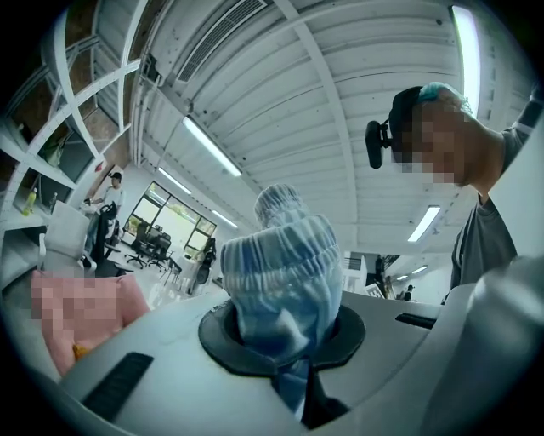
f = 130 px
Operator: I'd like the distance from the camera to pixel column 177, row 267. Use m.
Robot: 2.68
Operator: What's the 3D distance pixel column 284, row 156 to pixel column 291, row 180 (m)?
Robot: 0.56
Operator: Say the depth of pixel column 363, row 238. Use m.
Robot: 3.44
Operator: Work out how far pixel column 196, row 141 is from the camera's viewpoint. Use m.
Robot: 2.24
Operator: Pixel column 284, row 156 or pixel column 160, row 241, farther from camera?
Robot: pixel column 160, row 241
Operator: Which object has the greater depth, pixel column 291, row 180 or pixel column 320, row 128?
Robot: pixel column 291, row 180
Operator: Give the 3D distance separating pixel column 177, row 267 and pixel column 196, row 141. Use m.
Robot: 3.02
